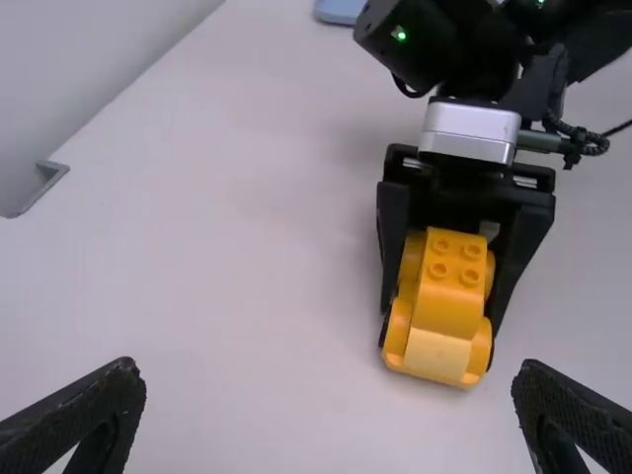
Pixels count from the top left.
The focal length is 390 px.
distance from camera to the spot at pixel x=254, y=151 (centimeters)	35
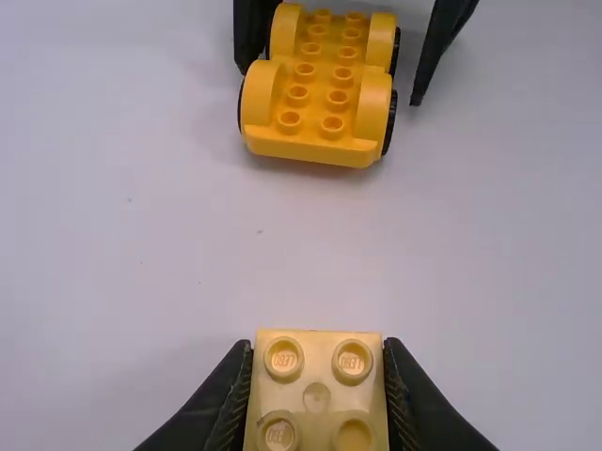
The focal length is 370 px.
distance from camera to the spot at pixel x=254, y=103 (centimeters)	13
